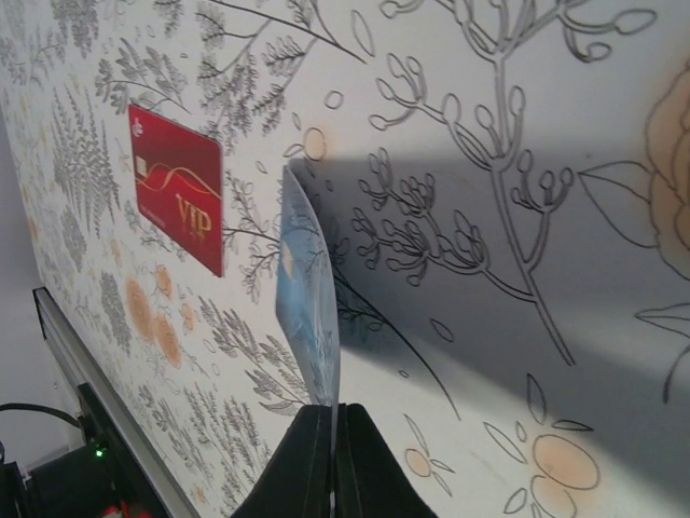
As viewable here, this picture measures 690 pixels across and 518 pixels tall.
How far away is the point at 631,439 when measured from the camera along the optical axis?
81 millimetres

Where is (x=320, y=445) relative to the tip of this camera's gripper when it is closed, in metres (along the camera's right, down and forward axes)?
(-0.003, -0.004, -0.019)

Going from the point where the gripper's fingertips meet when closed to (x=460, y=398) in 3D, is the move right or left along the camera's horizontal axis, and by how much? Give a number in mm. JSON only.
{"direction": "right", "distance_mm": 28}

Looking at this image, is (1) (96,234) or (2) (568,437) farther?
(1) (96,234)

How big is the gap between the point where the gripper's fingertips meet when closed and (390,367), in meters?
0.03

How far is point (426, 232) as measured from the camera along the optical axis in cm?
10.4

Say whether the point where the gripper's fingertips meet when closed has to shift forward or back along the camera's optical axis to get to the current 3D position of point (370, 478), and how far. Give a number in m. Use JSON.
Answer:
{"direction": "back", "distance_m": 0.033}

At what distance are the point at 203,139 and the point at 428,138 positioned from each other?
0.10 metres

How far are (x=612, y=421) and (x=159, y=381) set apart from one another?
26.2 centimetres

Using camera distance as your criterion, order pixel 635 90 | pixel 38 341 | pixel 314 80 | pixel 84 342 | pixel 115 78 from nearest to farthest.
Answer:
pixel 635 90, pixel 314 80, pixel 115 78, pixel 84 342, pixel 38 341

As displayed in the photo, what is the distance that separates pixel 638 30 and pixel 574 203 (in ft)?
0.09

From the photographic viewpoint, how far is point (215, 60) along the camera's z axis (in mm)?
151

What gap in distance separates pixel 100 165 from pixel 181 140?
0.12m

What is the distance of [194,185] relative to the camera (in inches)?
7.12

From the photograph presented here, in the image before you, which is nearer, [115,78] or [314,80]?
[314,80]

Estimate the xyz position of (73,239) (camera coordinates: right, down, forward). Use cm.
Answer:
(-21.9, -1.6, 36.4)

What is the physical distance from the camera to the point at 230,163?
15.9 cm

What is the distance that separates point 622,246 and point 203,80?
139mm

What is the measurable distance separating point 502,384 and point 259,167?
95 millimetres

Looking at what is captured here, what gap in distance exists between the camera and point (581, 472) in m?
0.09

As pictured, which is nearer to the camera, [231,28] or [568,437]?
[568,437]

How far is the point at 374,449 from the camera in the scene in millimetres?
71

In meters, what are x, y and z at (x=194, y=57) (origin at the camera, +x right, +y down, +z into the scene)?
(-0.053, -0.070, 0.160)

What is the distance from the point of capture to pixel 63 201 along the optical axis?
363mm

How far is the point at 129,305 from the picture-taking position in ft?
0.95

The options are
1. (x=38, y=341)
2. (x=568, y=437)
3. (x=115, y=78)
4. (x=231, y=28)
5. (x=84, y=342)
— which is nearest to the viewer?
(x=568, y=437)

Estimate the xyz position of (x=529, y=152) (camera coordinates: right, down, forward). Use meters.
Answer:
(0.033, -0.019, 0.083)
